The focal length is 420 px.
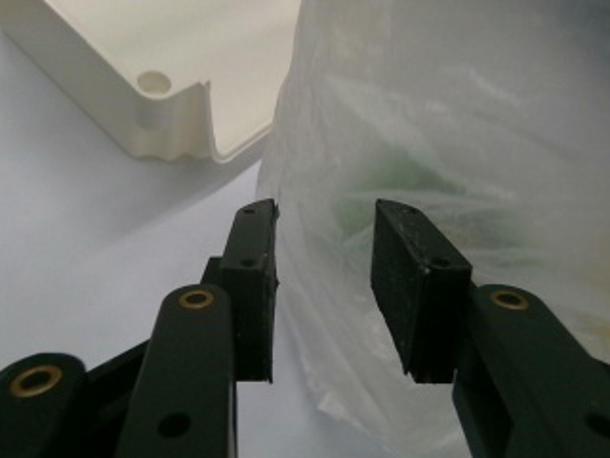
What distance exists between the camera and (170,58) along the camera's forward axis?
0.306 m

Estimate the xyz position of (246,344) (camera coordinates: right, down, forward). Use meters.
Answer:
(-0.011, 0.022, 0.080)

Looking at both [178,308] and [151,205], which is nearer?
[178,308]

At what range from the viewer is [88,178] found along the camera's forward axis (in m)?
0.243

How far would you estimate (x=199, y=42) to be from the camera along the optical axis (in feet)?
1.060

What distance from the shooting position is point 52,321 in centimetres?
20.4

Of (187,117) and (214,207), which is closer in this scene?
(187,117)

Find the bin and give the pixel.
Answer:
[117, 58]

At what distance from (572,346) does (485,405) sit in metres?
0.018

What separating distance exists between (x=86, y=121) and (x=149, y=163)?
4.9 centimetres

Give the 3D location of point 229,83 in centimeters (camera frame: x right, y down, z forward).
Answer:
(-5.8, -11.2, 31.6)

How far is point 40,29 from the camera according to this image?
22.0 centimetres

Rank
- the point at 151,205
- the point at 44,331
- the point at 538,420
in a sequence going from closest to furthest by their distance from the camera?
the point at 538,420 → the point at 44,331 → the point at 151,205

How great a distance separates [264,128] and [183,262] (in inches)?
4.17

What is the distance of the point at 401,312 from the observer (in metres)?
0.090

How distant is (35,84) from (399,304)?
280 mm

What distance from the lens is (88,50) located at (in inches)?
7.67

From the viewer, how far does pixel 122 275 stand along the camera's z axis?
0.741 ft
